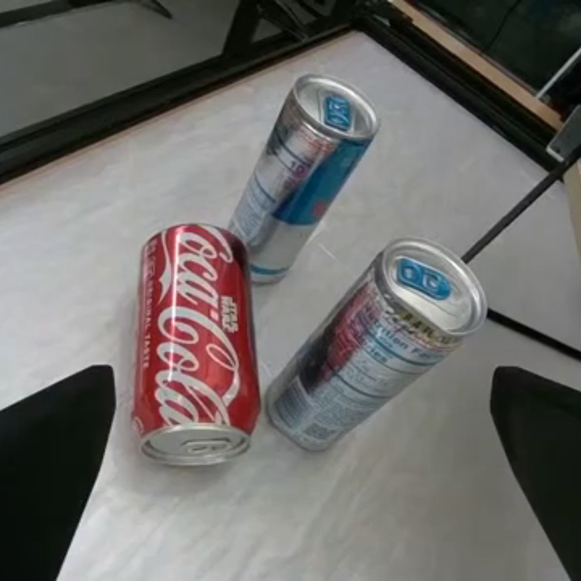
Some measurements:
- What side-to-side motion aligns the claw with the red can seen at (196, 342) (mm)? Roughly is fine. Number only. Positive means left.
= 37
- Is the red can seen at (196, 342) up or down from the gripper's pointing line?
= down
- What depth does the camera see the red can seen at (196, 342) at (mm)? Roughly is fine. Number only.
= 248
